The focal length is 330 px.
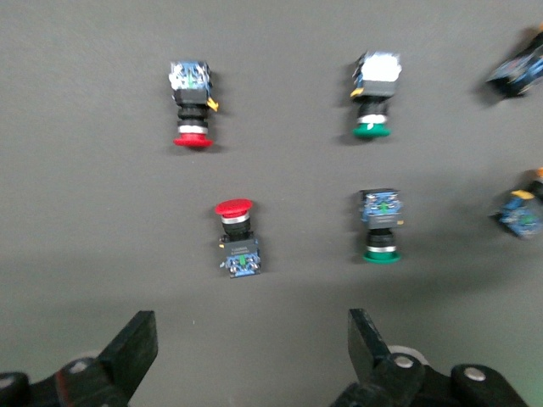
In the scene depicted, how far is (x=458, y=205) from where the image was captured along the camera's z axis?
37.8cm

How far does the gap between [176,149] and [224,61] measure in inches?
4.07

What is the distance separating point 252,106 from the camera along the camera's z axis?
1.126ft

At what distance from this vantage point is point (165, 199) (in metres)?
0.358

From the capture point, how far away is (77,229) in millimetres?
359

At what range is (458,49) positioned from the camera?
0.342 meters

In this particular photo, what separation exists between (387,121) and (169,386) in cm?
40.6

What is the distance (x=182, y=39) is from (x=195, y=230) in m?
0.198

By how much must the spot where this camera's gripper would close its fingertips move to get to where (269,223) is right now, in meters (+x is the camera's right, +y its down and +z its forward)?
(0.005, -0.044, 0.206)

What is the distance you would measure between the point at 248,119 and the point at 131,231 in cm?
17.7

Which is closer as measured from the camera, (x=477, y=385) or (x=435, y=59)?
(x=477, y=385)

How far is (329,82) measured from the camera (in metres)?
0.342

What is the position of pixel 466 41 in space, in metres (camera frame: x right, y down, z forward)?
(0.201, -0.174, 0.341)

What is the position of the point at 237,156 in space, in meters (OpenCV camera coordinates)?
(-0.040, -0.054, 0.353)

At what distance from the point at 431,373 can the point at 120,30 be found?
374mm

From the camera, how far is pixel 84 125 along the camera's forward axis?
1.109ft

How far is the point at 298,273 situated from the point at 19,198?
0.315 m

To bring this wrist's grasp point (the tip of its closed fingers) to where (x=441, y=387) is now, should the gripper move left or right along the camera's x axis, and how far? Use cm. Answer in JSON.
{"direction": "right", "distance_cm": 6.2}

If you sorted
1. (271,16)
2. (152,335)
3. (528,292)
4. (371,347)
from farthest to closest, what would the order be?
(528,292), (271,16), (152,335), (371,347)

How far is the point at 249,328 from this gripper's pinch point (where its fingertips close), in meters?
0.246

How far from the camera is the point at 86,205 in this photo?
1.163 feet

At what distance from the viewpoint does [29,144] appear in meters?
0.338

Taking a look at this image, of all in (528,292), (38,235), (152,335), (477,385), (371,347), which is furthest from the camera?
(528,292)

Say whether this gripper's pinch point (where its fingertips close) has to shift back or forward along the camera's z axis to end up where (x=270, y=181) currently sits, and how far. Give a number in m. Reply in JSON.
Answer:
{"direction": "forward", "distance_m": 0.196}

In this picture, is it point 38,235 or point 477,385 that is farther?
point 38,235

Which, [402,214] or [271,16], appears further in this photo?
[402,214]

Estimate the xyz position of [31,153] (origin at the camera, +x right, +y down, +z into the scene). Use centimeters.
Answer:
(-25.3, -5.6, 34.0)
